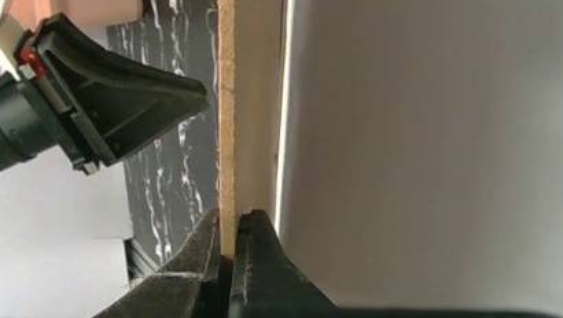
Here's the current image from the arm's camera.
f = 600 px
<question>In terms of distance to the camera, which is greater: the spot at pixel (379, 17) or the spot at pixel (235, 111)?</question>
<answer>the spot at pixel (379, 17)</answer>
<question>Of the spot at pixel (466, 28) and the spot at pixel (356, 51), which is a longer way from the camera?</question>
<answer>the spot at pixel (356, 51)</answer>
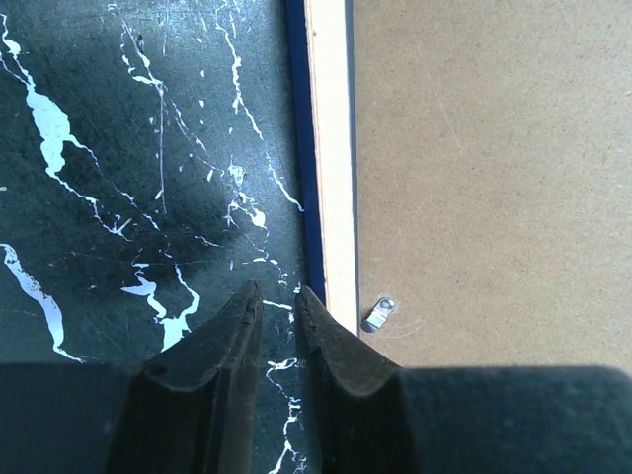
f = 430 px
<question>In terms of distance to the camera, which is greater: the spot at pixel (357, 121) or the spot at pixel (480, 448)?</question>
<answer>the spot at pixel (357, 121)</answer>
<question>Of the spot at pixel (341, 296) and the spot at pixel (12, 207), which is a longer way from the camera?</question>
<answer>the spot at pixel (341, 296)</answer>
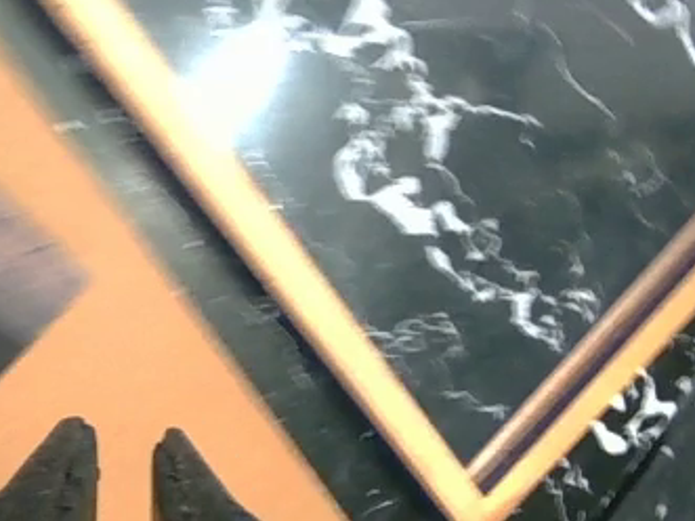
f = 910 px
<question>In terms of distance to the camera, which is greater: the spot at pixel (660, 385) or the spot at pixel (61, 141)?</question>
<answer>the spot at pixel (660, 385)</answer>
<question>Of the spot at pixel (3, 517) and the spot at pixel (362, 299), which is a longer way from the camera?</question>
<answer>the spot at pixel (362, 299)</answer>
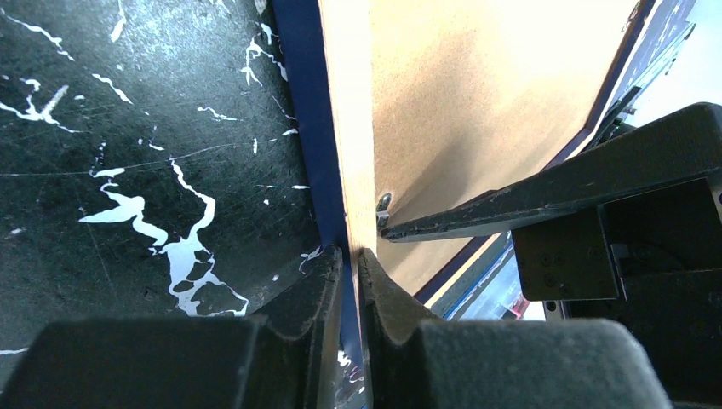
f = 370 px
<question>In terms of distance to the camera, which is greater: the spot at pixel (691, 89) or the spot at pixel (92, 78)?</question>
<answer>the spot at pixel (691, 89)</answer>
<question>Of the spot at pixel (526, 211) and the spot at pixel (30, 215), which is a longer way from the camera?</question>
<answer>the spot at pixel (526, 211)</answer>
